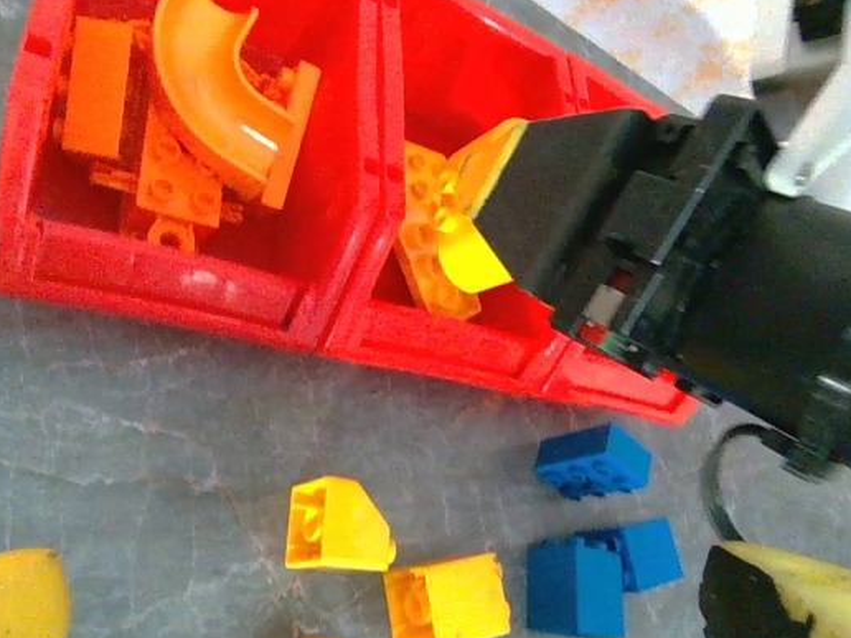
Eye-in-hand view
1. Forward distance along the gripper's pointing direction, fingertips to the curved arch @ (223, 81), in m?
0.190m
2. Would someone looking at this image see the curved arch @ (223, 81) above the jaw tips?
yes
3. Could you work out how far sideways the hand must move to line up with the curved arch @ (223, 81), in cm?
6.0cm to the left
